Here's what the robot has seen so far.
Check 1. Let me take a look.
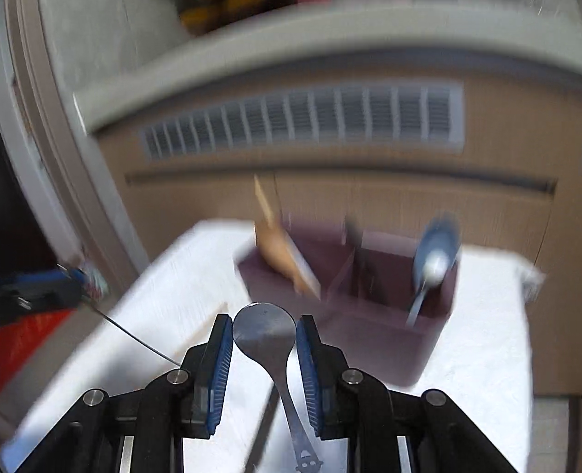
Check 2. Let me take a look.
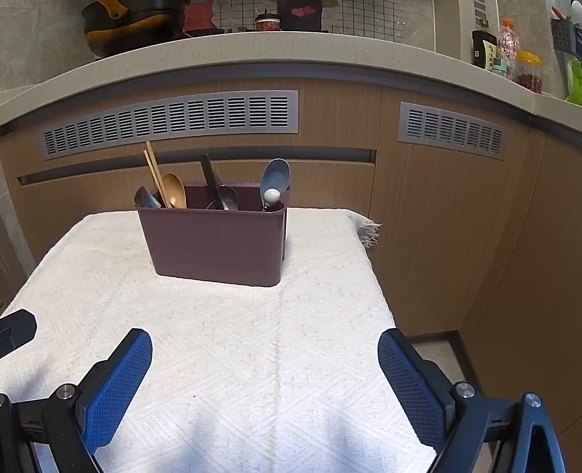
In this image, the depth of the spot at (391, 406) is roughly 21.2 cm.
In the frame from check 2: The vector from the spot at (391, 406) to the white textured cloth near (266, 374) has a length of 12.2 cm.
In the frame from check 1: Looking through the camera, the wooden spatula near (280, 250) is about 27.5 cm away.
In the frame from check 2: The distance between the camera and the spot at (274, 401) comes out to 21.9 cm.
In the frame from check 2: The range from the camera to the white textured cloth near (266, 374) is 24.4 cm.
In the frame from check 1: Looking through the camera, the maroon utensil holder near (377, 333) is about 19.8 cm away.
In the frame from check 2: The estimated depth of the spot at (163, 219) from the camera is 31.5 cm.
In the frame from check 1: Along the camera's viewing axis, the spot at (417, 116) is 31.2 cm out.
